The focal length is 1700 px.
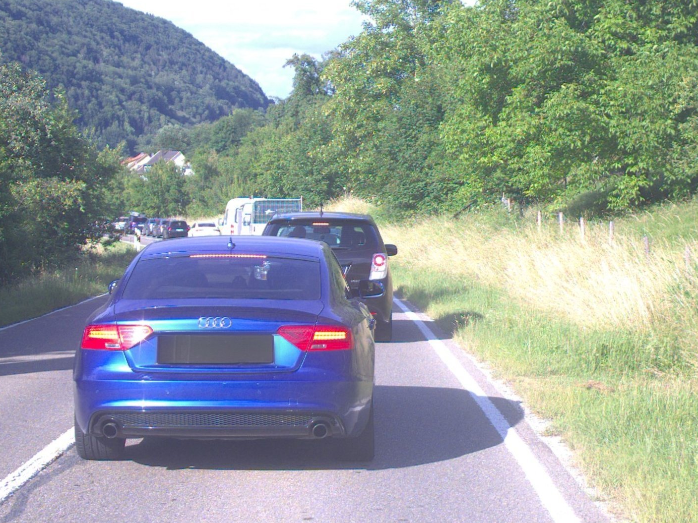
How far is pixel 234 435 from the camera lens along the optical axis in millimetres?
9388

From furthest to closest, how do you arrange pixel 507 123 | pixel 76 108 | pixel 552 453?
pixel 76 108 > pixel 507 123 > pixel 552 453

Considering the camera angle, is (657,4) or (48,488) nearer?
(48,488)

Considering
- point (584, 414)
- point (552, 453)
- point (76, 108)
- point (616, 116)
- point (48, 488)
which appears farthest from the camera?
point (76, 108)

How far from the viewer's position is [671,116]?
144 ft

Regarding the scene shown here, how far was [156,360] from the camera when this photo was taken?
955cm

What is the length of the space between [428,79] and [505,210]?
17216mm

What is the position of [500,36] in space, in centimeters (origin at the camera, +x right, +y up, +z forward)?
(408, 600, 4558)

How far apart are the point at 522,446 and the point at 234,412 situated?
274 cm

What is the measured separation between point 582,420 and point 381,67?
66326 millimetres

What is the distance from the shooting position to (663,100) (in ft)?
143

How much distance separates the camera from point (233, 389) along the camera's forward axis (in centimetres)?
929

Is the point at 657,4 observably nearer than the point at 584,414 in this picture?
No

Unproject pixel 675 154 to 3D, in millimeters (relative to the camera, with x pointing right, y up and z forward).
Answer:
(8515, 2765, 44214)

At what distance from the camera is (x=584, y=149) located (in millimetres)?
45175

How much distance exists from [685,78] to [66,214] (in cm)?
1622

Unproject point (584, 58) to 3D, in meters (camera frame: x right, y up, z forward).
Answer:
(6.09, 5.23, 43.93)

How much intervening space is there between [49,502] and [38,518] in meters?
0.23

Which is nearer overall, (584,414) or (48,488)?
(48,488)

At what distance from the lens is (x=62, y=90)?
153 feet

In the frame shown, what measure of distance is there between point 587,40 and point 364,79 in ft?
119

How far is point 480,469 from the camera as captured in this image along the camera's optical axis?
1044cm

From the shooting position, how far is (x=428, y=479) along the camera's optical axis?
32.5ft
